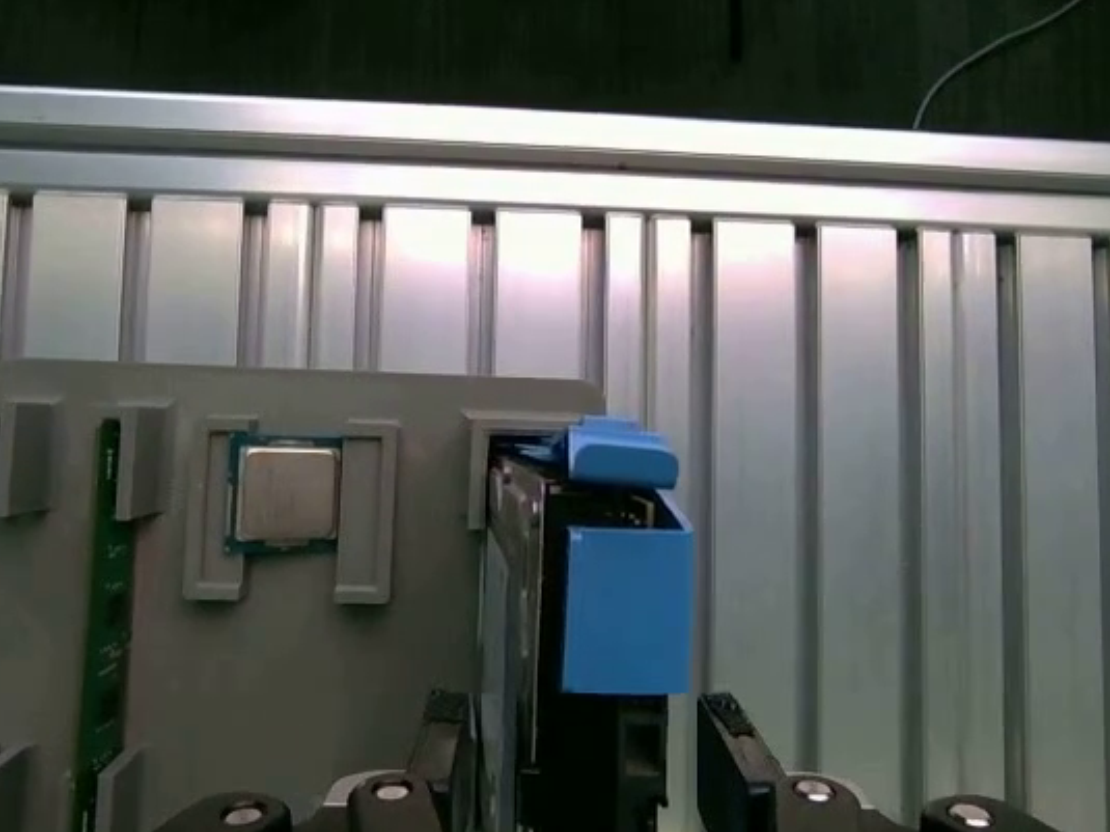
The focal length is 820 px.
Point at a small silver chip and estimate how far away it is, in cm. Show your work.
Location: (285, 484)
Edge pixels: (284, 547), (288, 445)
Size in the image = √((288 - 284)² + (547 - 445)²) = 102 px
Physical size ≈ 3.3 cm
Distance = focal length · physical size / size in the image = 820 · 3.3 / 102 = 26.5 cm
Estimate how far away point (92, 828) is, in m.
0.243
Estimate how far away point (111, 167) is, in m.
0.281
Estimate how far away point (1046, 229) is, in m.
0.312
